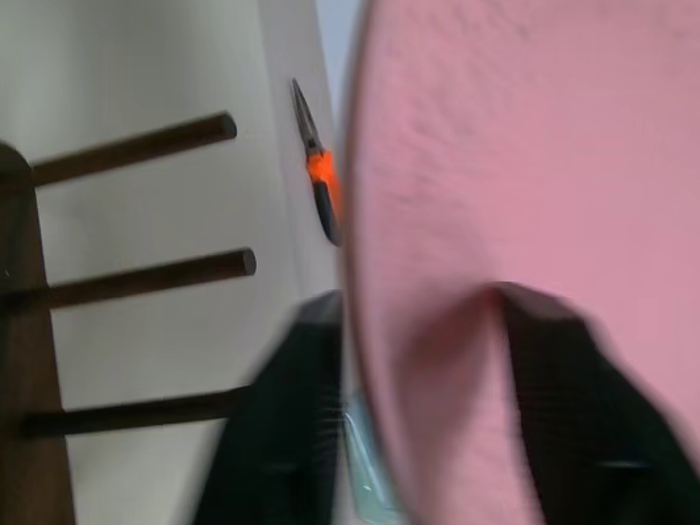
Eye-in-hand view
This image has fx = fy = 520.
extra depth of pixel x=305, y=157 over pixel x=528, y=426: 16.7 inches
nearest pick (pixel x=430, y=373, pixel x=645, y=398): pixel x=645, y=398
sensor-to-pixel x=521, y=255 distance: 4.5 inches
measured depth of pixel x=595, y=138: 4.8 inches
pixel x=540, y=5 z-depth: 4.6 inches
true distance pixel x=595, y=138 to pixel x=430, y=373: 2.8 inches
